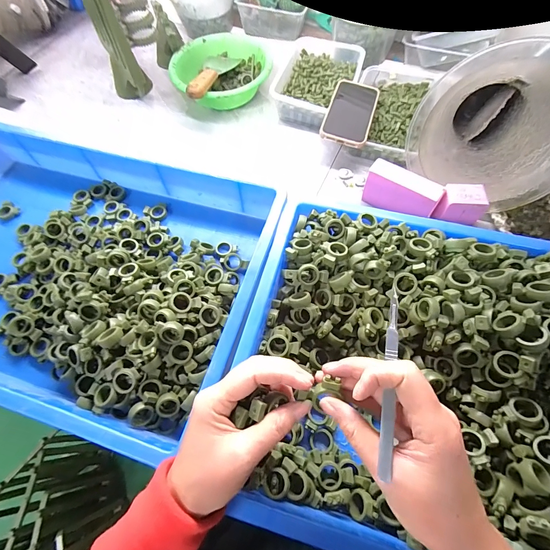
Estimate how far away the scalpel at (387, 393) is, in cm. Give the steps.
Edges: (396, 292), (384, 483)
Actual size across the line of sight ≈ 14.4 cm
Apparent size = √((396 - 384)² + (483 - 292)²) = 191 px
Focal length ≈ 310 px
Depth = focal length × actual size / apparent size = 310 × 14.4 / 191 = 23.4 cm
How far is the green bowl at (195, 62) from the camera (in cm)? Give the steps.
Edges: (168, 71), (271, 71)
Actual size across the line of sight ≈ 21.4 cm
Apparent size = 271 - 168 = 103 px
Depth = focal length × actual size / apparent size = 310 × 21.4 / 103 = 64.4 cm
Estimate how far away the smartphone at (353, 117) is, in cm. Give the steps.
Edges: (358, 83), (341, 143)
Actual size across the line of sight ≈ 11.1 cm
Apparent size = √((358 - 341)² + (143 - 83)²) = 62 px
Depth = focal length × actual size / apparent size = 310 × 11.1 / 62 = 55.5 cm
